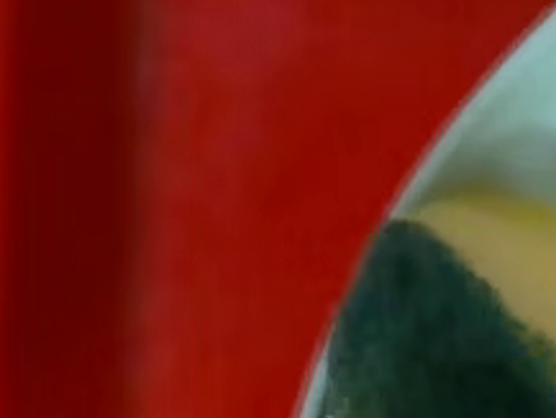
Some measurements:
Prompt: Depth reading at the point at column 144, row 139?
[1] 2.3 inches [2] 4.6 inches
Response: 2

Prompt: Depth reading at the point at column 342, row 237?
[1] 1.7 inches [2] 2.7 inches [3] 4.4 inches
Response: 3

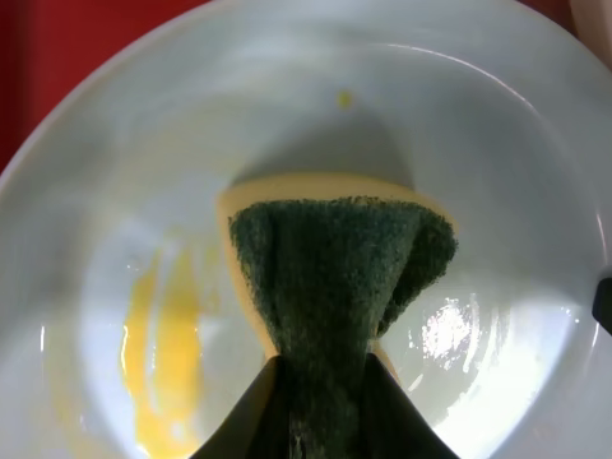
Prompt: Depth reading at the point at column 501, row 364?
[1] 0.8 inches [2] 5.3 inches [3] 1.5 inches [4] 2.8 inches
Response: 2

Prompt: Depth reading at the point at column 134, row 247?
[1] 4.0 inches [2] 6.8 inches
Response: 1

